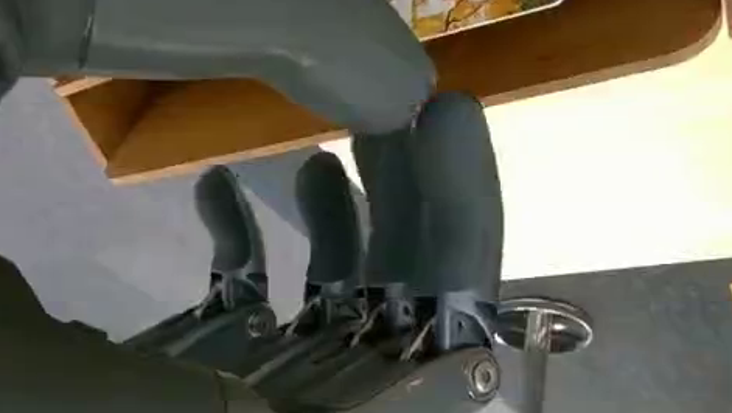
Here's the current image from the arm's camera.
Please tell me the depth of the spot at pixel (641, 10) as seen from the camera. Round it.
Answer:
14 cm.
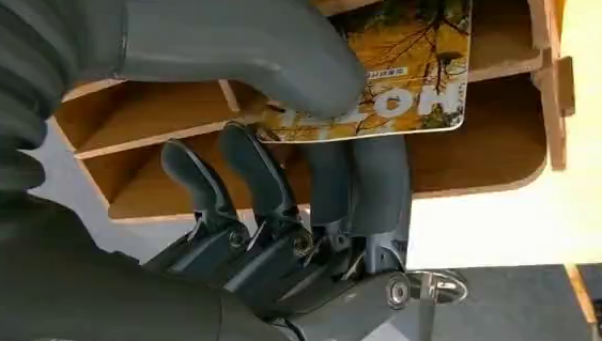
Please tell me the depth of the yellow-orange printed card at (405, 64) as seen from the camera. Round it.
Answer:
12 cm.
